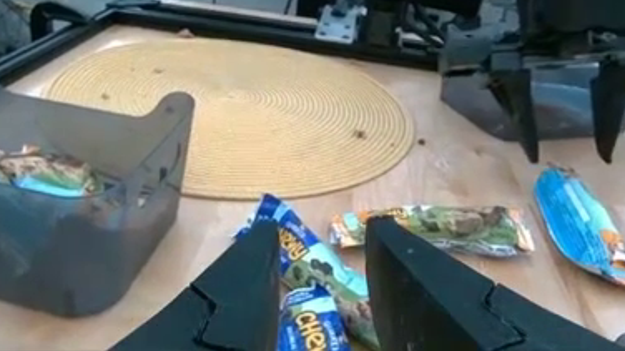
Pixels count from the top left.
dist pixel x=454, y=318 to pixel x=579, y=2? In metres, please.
~0.37 metres
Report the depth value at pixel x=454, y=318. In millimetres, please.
Approximately 69 millimetres.
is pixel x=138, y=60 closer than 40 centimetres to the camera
No.
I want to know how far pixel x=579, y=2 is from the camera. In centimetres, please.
Its depth is about 37 centimetres.
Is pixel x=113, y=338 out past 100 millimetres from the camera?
Yes.
